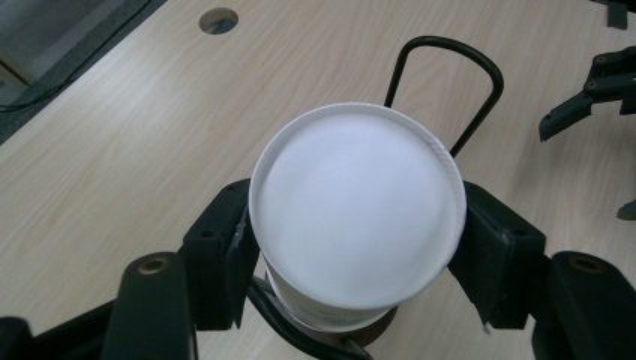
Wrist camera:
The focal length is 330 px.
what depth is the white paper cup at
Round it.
8 centimetres

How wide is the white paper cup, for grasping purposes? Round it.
5 centimetres

